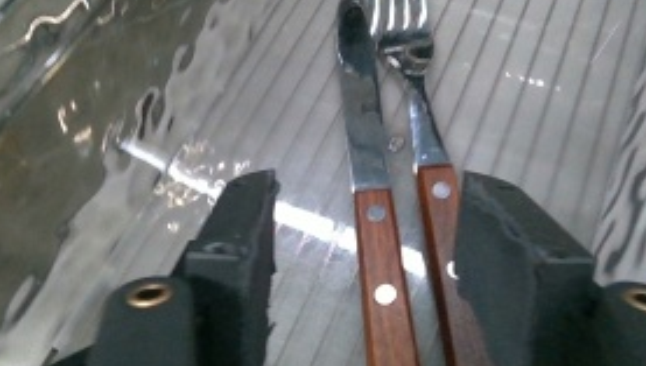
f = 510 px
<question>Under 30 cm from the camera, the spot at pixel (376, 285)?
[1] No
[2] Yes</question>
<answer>2</answer>
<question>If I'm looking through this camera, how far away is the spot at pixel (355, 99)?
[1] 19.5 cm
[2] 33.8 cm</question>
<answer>1</answer>
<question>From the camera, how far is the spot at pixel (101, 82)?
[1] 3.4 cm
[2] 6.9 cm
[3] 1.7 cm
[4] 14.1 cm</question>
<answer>4</answer>
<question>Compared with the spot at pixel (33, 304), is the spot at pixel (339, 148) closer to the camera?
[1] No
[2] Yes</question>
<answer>1</answer>
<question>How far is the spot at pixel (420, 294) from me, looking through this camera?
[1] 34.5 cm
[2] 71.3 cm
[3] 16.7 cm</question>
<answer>3</answer>
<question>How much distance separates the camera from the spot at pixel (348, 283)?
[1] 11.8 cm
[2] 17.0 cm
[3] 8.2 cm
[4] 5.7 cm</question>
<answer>2</answer>
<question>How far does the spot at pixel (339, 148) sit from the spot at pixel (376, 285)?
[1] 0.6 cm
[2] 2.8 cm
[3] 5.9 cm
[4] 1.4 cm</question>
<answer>3</answer>
